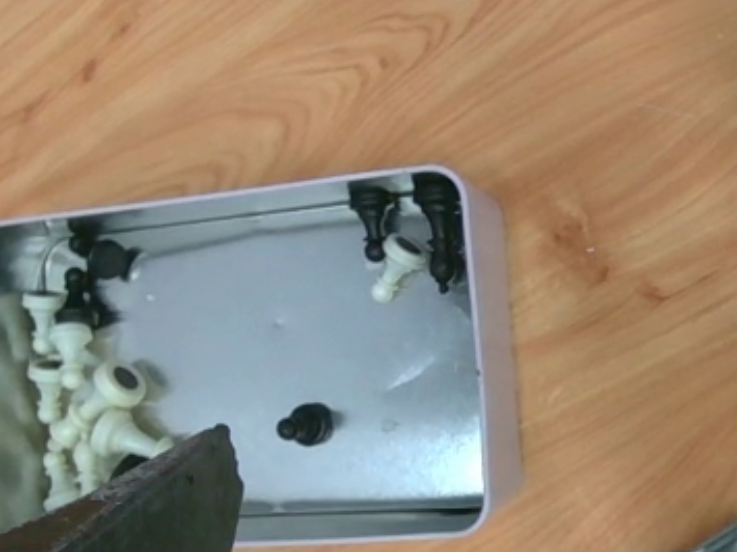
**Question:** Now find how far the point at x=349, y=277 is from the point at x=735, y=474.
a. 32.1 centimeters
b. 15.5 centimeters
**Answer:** b.

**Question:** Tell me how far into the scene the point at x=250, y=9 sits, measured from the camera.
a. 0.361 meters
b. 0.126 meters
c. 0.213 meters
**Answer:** a.

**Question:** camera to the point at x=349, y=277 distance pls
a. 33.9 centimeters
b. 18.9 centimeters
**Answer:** a.

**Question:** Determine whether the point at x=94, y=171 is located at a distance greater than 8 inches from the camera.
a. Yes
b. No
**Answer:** a.

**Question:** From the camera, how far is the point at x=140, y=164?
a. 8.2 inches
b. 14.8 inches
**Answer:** b.

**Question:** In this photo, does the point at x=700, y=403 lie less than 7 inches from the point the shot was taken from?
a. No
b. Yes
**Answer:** a.

